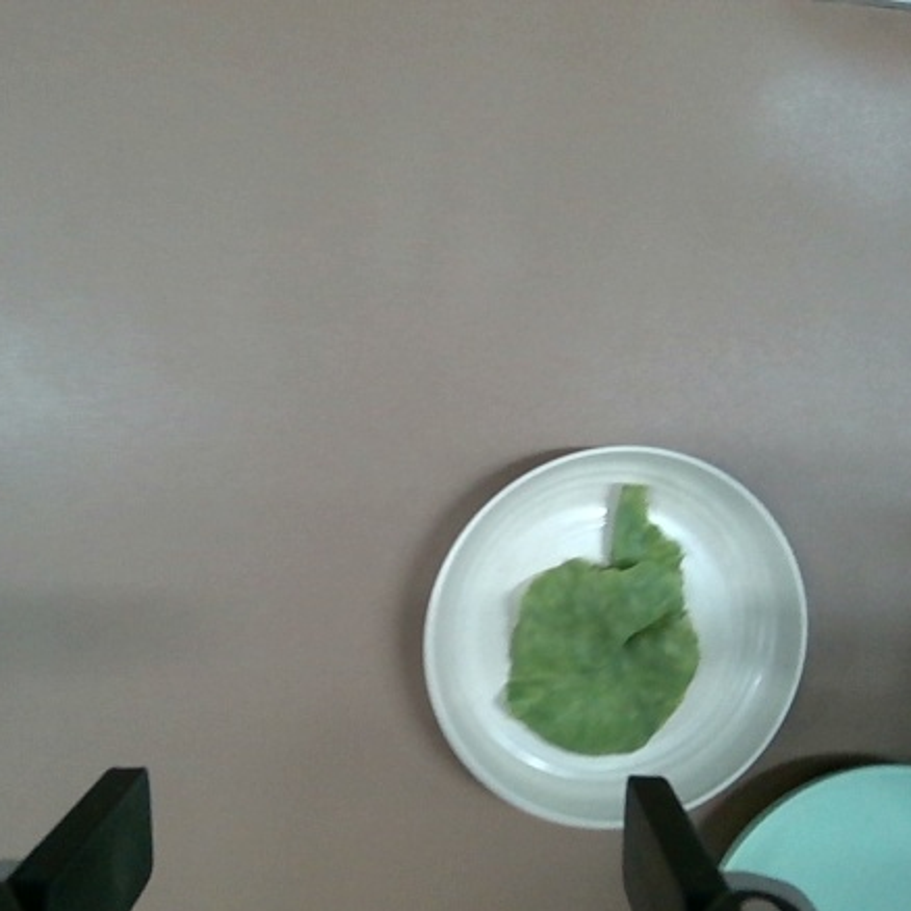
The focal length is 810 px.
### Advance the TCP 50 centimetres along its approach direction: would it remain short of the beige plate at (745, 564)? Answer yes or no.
No.

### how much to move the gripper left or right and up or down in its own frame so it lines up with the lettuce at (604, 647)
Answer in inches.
In the end effector's frame, pointing the fingers straight at the lettuce at (604, 647) calls for a shift of 3.7 inches to the right and 1.3 inches down.

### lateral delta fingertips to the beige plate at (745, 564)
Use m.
About 0.170 metres to the right.

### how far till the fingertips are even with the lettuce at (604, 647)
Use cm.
Still 25.0 centimetres.

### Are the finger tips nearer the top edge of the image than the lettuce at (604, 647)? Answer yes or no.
No.

